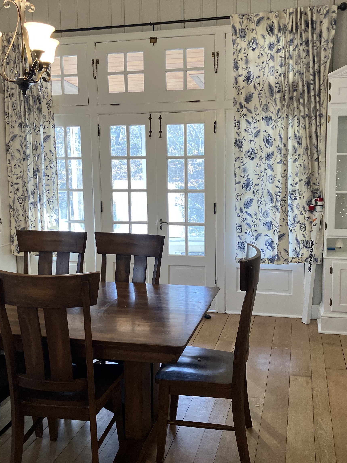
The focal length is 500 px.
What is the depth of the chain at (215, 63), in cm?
480.7
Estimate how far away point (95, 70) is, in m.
5.087
